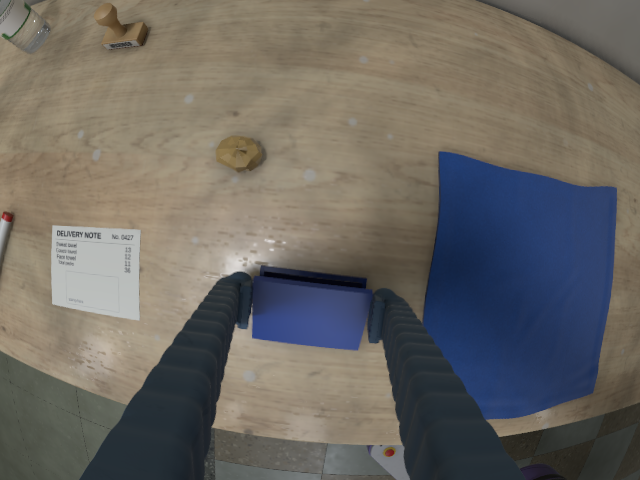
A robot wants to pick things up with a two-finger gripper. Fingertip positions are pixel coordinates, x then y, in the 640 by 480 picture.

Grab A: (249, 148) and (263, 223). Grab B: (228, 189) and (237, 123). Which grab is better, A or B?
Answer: B

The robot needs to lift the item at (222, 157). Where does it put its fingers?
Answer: [[235, 182], [245, 130]]

